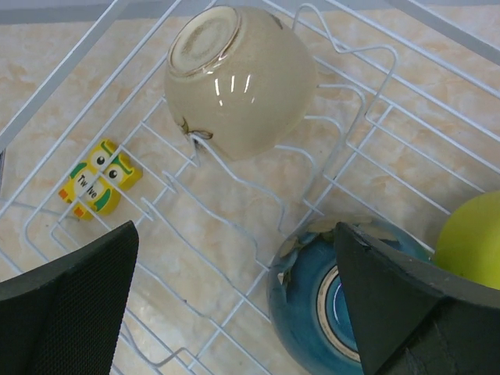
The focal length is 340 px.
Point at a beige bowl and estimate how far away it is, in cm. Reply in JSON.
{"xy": [239, 74], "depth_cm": 20.7}
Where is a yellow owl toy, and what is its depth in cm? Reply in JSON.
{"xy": [101, 182], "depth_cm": 31.2}
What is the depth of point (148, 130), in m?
0.333
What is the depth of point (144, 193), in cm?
32.3
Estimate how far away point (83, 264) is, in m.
0.097
